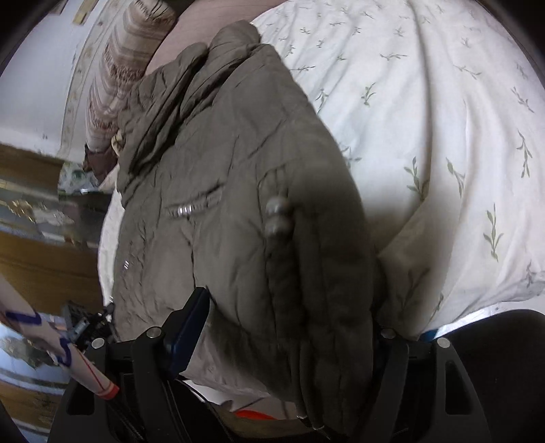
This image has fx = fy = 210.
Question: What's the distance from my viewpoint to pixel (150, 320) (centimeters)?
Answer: ~21.4 centimeters

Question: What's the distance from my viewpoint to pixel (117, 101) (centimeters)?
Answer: ~52.3 centimeters

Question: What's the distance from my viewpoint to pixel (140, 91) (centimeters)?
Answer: ~28.1 centimeters

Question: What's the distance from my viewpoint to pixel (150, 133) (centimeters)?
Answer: ~24.9 centimeters

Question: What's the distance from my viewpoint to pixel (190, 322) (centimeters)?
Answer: ~8.3 centimeters

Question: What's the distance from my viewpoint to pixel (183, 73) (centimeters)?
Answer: ~21.5 centimeters

